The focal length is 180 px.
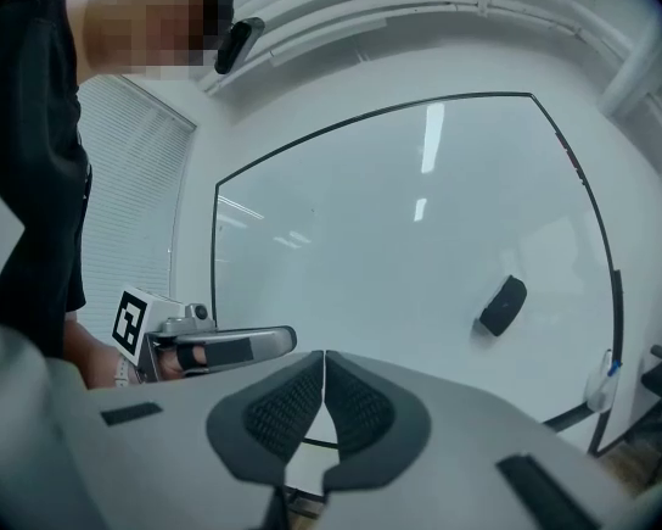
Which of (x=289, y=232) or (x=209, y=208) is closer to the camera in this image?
(x=289, y=232)

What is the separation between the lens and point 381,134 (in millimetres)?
440

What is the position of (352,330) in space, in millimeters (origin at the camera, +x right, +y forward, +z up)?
(50, 414, -153)

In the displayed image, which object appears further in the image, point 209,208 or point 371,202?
point 209,208

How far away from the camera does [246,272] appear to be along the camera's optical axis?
54.9cm

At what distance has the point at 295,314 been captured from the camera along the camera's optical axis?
470mm

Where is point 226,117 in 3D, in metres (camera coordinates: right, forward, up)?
(-0.844, 1.131, 1.213)

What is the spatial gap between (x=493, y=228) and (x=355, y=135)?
16.98 inches

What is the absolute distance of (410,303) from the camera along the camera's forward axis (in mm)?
375

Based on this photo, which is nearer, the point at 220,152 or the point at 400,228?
the point at 400,228

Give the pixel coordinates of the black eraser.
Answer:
[501,303]

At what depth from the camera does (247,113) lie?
1.174 meters

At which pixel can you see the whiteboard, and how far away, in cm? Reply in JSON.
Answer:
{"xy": [396, 230], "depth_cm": 40.4}

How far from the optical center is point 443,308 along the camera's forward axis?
0.349 metres

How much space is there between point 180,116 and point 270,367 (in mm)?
1520

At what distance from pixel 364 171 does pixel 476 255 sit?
0.334 metres

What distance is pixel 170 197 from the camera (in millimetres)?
758

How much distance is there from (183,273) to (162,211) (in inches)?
13.57

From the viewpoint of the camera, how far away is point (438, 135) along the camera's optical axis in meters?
0.384
